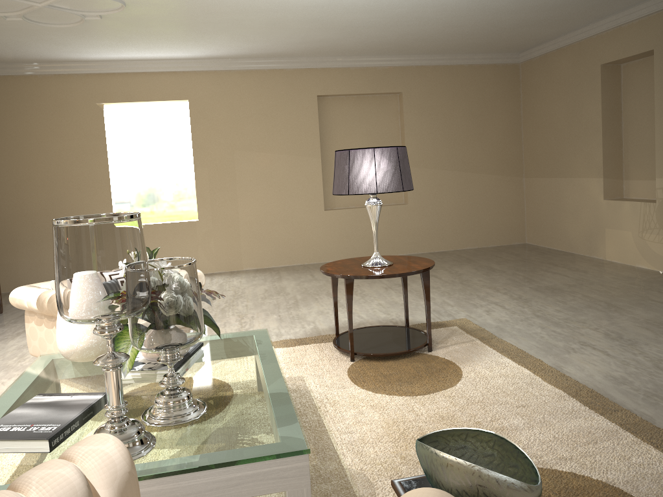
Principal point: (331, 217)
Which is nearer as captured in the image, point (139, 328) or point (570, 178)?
point (139, 328)

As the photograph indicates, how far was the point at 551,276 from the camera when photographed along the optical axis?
204 inches

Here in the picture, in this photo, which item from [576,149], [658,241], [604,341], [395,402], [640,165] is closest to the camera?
[395,402]

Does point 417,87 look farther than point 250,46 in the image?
Yes

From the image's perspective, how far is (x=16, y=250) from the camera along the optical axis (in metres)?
6.07

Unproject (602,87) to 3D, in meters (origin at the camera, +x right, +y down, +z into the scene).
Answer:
(2.68, -1.29, 5.66)

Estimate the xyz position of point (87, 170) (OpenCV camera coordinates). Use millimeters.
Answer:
(-2623, -507, 6152)

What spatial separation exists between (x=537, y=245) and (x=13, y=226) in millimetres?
5946

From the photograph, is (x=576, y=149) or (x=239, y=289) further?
(x=576, y=149)

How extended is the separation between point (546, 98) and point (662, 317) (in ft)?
11.6

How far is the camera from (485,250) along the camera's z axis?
691 cm

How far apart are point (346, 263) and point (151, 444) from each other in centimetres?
198

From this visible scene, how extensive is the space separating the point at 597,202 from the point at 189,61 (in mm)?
4558

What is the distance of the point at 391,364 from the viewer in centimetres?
310

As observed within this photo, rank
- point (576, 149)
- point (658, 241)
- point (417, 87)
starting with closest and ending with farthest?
point (658, 241) → point (576, 149) → point (417, 87)

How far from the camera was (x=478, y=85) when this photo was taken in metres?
6.98

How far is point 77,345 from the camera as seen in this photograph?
7.98 ft

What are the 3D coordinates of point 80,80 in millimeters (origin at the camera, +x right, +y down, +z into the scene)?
(-2658, -1455, 6075)

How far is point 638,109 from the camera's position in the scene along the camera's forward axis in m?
5.50

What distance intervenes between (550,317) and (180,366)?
262cm

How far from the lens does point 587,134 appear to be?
233 inches

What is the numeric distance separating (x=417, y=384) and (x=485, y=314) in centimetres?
141

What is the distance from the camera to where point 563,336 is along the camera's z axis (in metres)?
3.43
